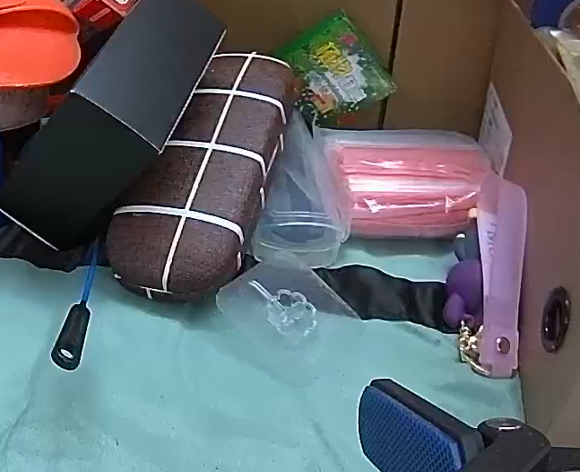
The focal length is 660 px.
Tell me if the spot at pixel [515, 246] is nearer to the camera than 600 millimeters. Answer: Yes
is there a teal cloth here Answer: Yes
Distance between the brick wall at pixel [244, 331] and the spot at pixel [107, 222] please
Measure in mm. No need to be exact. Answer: This photo doesn't show any brick wall.
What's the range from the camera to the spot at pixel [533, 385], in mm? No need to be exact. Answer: 268 millimeters
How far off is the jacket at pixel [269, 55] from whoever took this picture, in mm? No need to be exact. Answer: This photo doesn't show any jacket.
